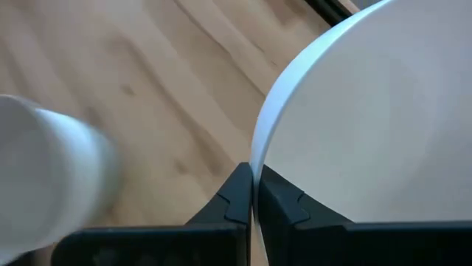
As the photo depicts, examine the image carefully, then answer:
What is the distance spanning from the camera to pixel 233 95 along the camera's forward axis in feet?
1.102

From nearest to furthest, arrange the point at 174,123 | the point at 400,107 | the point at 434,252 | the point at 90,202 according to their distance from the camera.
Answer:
the point at 434,252
the point at 400,107
the point at 90,202
the point at 174,123

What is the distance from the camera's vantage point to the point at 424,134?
13.9cm

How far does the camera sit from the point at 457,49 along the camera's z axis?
0.120 meters

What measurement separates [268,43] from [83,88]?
0.963 feet

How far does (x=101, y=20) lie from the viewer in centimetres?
38.6

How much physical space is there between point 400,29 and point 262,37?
0.248 m

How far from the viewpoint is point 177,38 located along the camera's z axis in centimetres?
36.1

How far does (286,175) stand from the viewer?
12.4 cm

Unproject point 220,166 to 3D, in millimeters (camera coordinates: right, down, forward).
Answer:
(-20, 47, 326)

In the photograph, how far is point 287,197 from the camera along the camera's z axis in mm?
73

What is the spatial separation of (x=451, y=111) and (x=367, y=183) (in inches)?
2.37

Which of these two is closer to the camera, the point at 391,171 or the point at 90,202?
the point at 391,171

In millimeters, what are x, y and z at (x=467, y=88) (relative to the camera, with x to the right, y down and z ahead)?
(125, -24, 128)

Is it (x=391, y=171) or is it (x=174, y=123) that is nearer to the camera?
(x=391, y=171)

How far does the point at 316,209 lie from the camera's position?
66mm

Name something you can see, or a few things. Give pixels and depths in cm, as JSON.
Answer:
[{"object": "white bowl", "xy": [368, 118], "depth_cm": 13.2}]

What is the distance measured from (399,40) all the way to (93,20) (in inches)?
17.22
